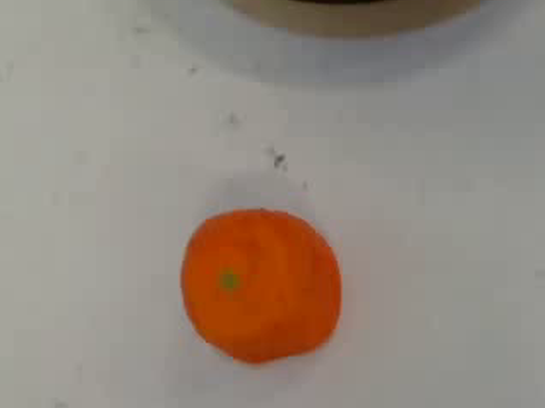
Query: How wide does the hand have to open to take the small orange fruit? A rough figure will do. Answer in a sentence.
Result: The small orange fruit has a width of 64 mm.
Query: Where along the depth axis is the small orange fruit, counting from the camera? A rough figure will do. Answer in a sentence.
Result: The camera sees the small orange fruit at a depth of 403 mm.
